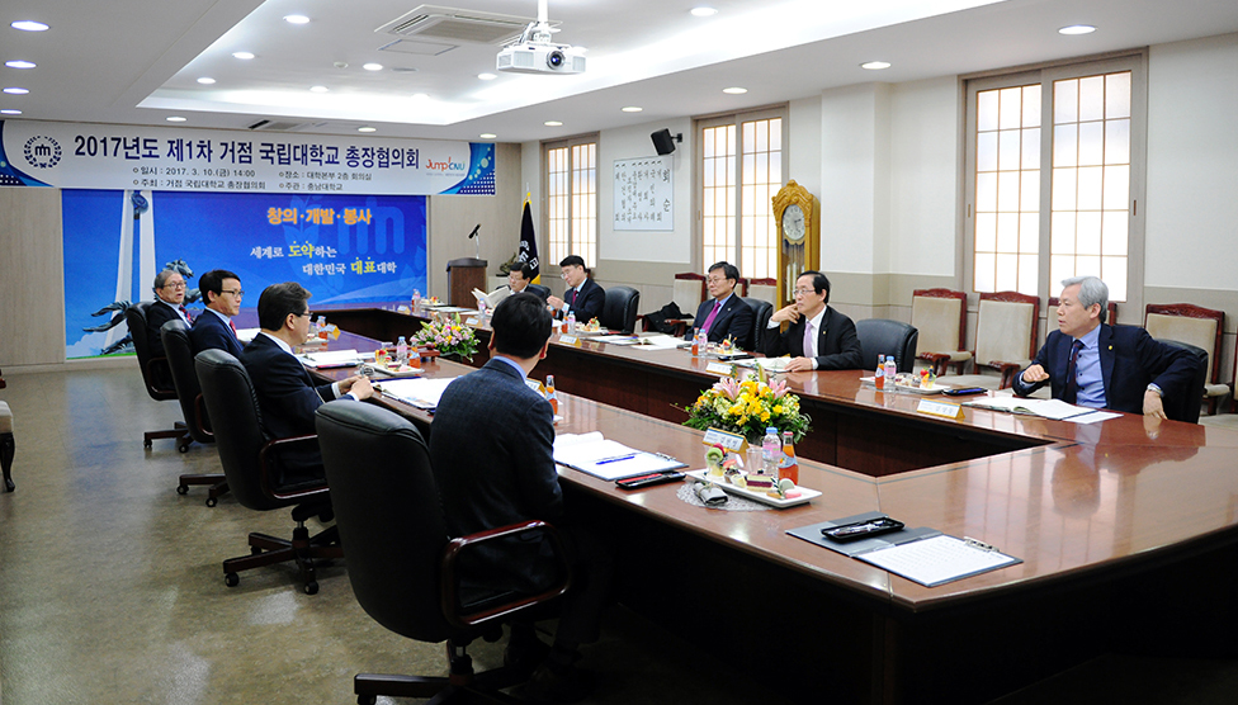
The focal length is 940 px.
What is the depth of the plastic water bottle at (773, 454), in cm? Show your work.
Edge pixels: (775, 427), (775, 482)
Physical span ≈ 14.6 cm
Apparent span = 482 − 427 = 55 px
Depth = focal length × physical span / apparent span = 940 × 14.6 / 55 = 249.5 cm
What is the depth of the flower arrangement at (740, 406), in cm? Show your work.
Edge pixels: (685, 422), (810, 422)
Physical span ≈ 35.6 cm
Apparent span = 810 − 685 = 125 px
Depth = focal length × physical span / apparent span = 940 × 35.6 / 125 = 267.7 cm
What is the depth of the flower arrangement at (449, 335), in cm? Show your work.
Edge pixels: (421, 324), (477, 350)
Physical span ≈ 34.6 cm
Apparent span = √((477 − 421)² + (350 − 324)²) = 62 px
Depth = focal length × physical span / apparent span = 940 × 34.6 / 62 = 524.6 cm
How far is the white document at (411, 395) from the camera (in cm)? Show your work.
Edge pixels: (376, 384), (450, 383)
Physical span ≈ 32.3 cm
Apparent span = √((450 − 376)² + (384 − 383)²) = 74 px
Depth = focal length × physical span / apparent span = 940 × 32.3 / 74 = 410.3 cm
